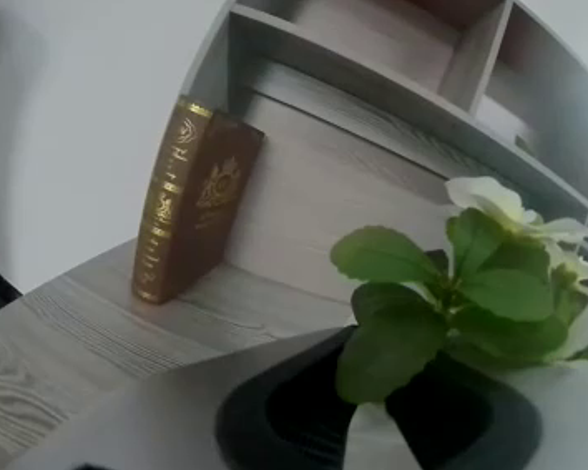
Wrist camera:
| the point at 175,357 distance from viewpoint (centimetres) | 23.1 |
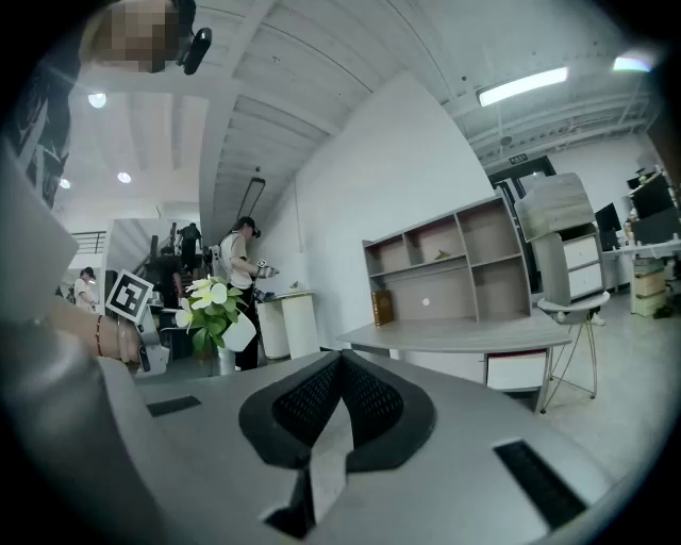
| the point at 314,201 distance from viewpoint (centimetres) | 179.0 |
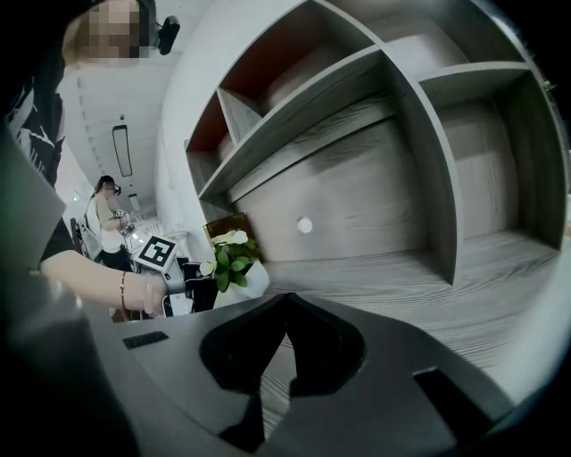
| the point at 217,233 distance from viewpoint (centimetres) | 43.5 |
